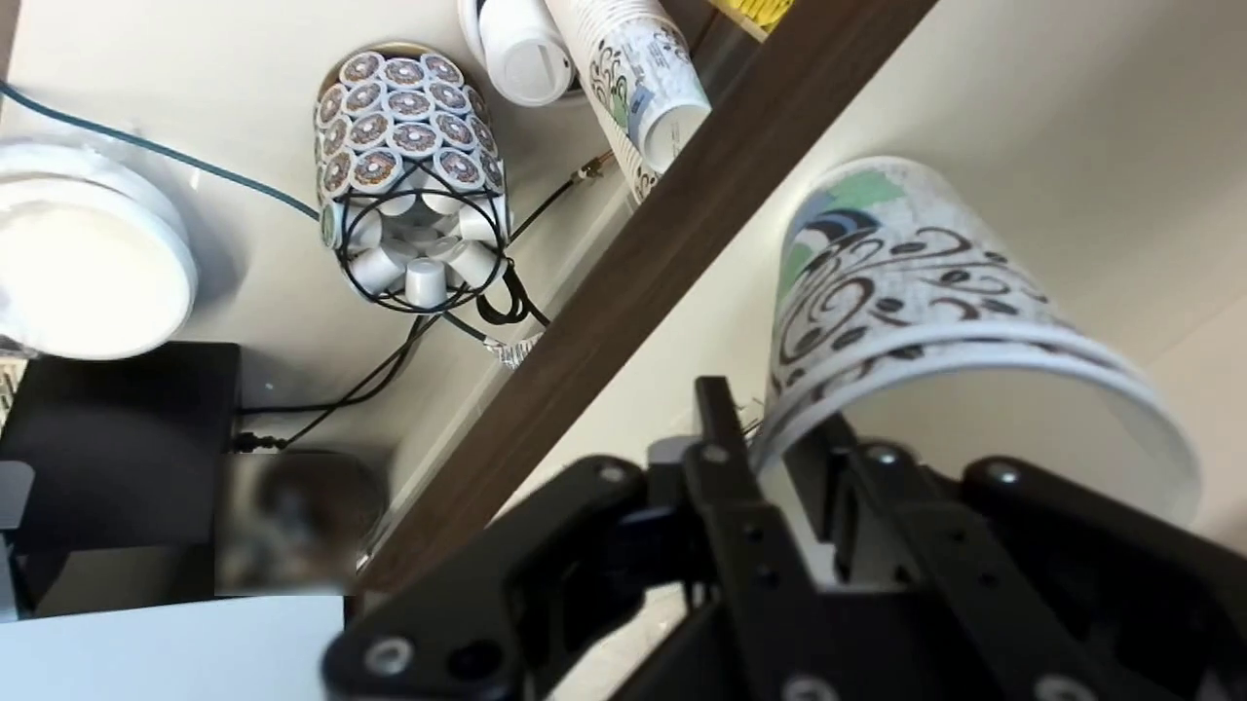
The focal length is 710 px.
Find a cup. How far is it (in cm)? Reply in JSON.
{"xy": [426, 271], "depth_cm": 74.0}
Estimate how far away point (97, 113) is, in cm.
75.6
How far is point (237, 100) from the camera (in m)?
0.787
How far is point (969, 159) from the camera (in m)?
0.251
